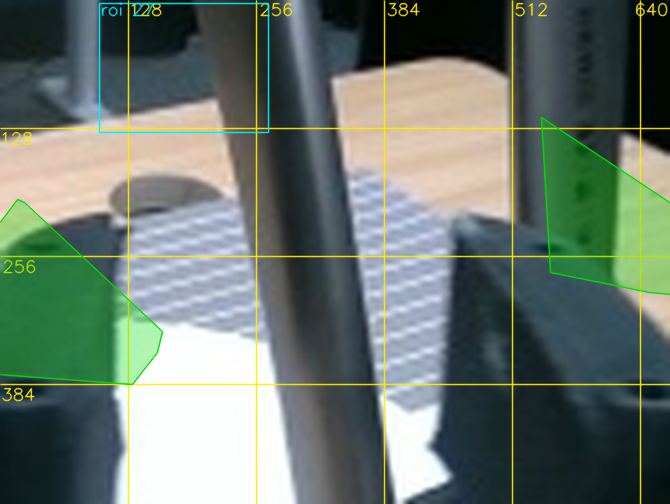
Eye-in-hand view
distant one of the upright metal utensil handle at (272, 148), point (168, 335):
Point (168, 335)
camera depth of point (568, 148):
9.2 cm
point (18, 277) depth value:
9.2 cm
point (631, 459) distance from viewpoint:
7.6 cm
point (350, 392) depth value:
9.1 cm
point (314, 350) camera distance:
9.0 cm
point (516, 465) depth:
8.8 cm
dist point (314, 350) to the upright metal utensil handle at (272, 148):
1.7 cm
